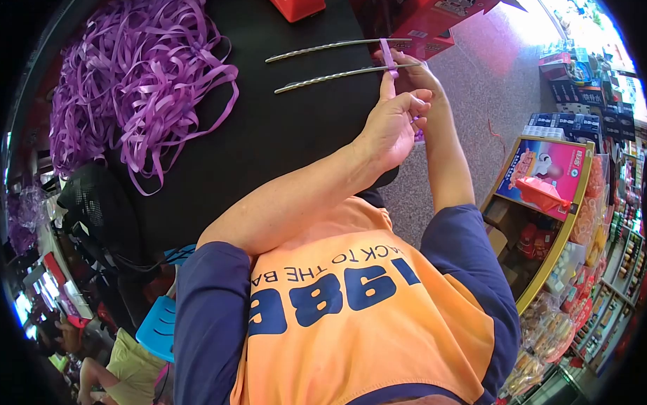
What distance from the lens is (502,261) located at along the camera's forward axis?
3.500 ft

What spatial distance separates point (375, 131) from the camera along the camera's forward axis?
0.23 metres

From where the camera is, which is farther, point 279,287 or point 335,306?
point 279,287

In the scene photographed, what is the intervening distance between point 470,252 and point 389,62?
0.28 metres

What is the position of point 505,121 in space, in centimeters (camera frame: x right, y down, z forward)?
(139.3, -62.1, 112.8)

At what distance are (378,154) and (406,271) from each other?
136mm

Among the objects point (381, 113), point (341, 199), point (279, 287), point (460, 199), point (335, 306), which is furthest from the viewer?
point (460, 199)

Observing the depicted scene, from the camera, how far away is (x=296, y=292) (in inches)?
8.12

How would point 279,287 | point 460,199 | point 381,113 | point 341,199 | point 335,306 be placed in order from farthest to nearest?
point 460,199 > point 341,199 > point 381,113 > point 279,287 > point 335,306

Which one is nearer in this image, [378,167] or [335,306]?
[335,306]

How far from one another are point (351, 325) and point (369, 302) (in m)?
0.04

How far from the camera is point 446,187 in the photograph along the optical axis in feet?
1.10

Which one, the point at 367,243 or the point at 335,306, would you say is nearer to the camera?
the point at 335,306

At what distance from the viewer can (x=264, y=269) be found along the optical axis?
8.98 inches

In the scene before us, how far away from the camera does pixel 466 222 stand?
10.71 inches

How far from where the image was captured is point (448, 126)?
312mm

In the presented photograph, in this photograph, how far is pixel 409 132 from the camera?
0.885 feet

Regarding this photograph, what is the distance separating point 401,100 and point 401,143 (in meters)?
0.06

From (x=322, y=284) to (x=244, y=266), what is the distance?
0.10m

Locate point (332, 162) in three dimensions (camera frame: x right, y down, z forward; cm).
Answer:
(1.1, -4.6, 24.7)

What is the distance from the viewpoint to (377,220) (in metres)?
0.41

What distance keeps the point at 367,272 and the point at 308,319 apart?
88 mm

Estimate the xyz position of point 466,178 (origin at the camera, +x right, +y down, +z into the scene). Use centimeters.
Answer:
(24.9, -4.2, 31.7)
